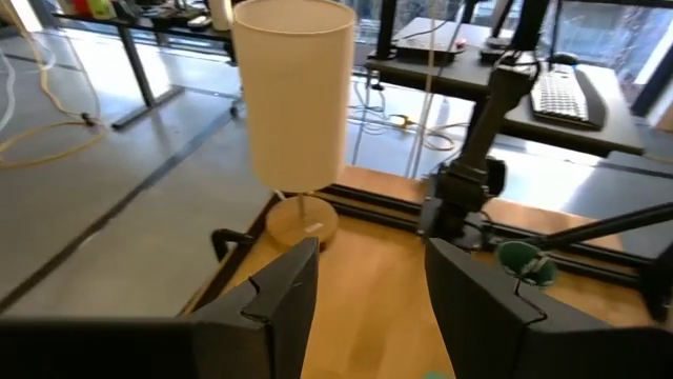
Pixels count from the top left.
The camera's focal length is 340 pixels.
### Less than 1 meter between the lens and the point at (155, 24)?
No

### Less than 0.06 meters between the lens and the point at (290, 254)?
No

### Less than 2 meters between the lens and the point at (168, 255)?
Yes

